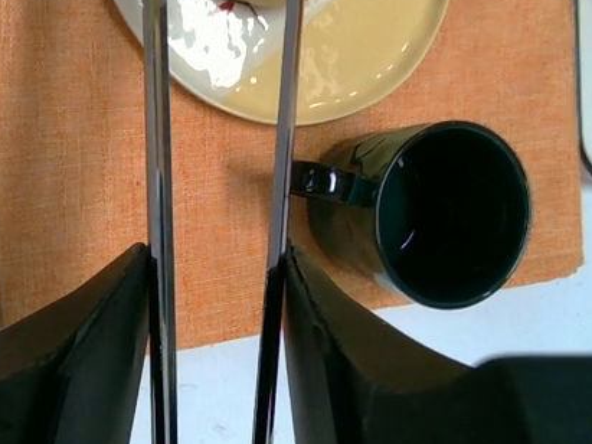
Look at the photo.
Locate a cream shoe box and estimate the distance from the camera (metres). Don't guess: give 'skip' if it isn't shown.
skip
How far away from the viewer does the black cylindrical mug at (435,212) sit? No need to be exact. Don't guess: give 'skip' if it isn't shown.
Roughly 0.34 m from the viewpoint.
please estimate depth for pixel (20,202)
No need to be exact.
It's 0.26 m away.
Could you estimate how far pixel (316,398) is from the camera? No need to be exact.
Depth: 0.08 m.
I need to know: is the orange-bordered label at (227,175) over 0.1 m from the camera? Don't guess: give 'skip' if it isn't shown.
skip
